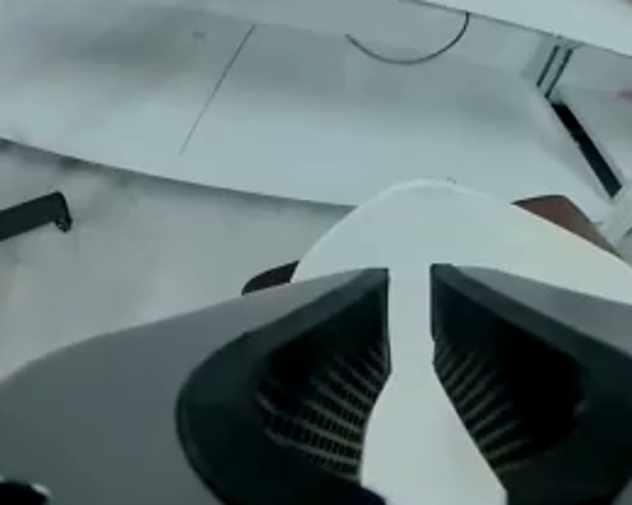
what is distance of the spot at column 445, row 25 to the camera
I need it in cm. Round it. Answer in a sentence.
Measured from the camera, the spot at column 445, row 25 is 91 cm away.
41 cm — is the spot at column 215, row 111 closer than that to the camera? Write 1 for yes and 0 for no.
0
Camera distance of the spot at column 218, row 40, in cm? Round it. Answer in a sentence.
Looking through the camera, the spot at column 218, row 40 is about 90 cm away.
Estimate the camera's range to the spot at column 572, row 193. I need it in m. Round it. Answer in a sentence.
The distance from the camera to the spot at column 572, row 193 is 0.72 m.
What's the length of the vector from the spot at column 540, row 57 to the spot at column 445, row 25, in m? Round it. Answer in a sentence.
Between the spot at column 540, row 57 and the spot at column 445, row 25, the distance is 0.37 m.
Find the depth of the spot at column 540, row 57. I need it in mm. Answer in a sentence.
From the lens, the spot at column 540, row 57 is about 943 mm away.
